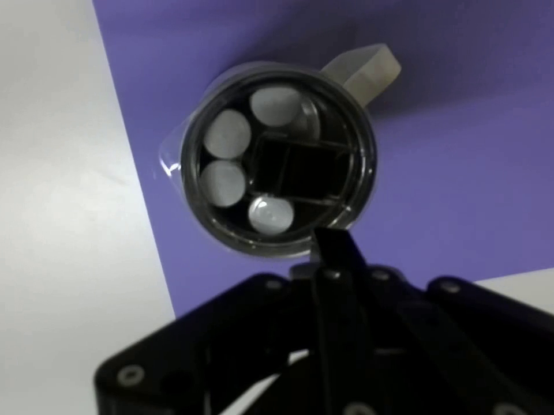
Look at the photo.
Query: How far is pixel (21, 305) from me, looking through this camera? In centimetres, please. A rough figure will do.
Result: Its depth is about 30 cm.
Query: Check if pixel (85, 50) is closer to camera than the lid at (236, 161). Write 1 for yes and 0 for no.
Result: 0
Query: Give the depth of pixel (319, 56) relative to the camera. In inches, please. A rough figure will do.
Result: Maybe 10 in.
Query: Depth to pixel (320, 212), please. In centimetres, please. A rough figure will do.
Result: Looks like 20 cm.
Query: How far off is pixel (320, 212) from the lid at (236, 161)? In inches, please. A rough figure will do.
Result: 2 in or so.
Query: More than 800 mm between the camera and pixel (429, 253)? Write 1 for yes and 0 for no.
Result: 0
